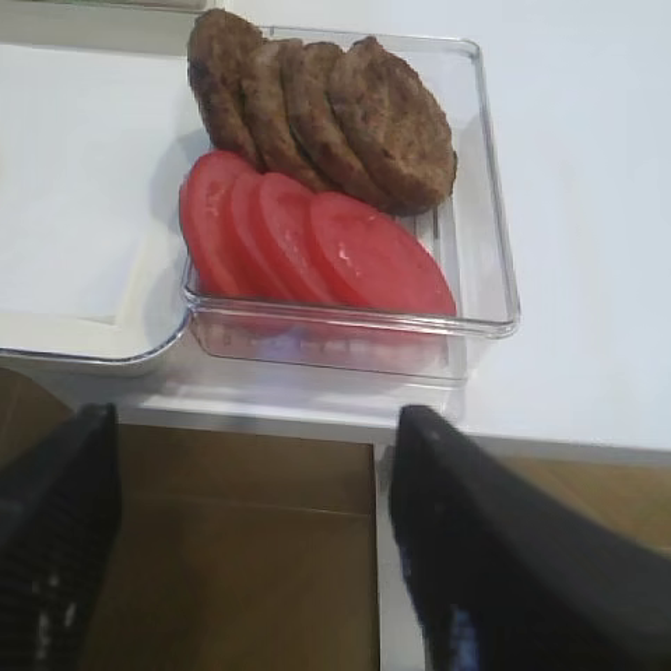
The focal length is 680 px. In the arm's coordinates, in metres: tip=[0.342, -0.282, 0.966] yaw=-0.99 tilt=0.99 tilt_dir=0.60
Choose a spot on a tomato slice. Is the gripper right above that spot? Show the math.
Tomato slice: pixel (281, 199)
Spot straight below the gripper: (269, 626)
Error right in the image ≈ 0.008 m
Error up in the image ≈ 0.161 m
Image right, in the arm's axes = (cos(yaw), sin(yaw)) = (cos(-0.99), sin(-0.99)) = (0.549, -0.836)
Image up, in the arm's axes = (-sin(yaw), cos(yaw)) = (0.836, 0.549)
Move = error right × image right + error up × image up = 0.008 × (0.549, -0.836) + 0.161 × (0.836, 0.549) = (0.139, 0.082) m
Target = tip + move = (0.342, -0.282) + (0.139, 0.082) = (0.481, -0.200) m
Length of the move = √(0.139² + 0.082²) = 0.161 m
Lined up (within 0.02 m)? 0.161 ≥ 0.02, so no
